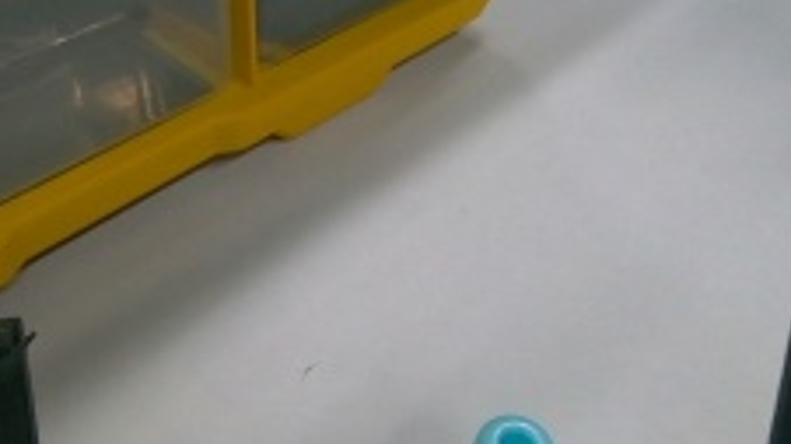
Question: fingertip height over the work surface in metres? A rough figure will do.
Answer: approximately 0.09 m

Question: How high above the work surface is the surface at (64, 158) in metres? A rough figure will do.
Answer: approximately 0.03 m

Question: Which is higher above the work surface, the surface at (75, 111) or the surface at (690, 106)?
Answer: the surface at (75, 111)

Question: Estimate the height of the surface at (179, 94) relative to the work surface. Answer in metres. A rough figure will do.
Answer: approximately 0.03 m

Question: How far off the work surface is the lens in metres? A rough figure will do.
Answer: approximately 0.18 m

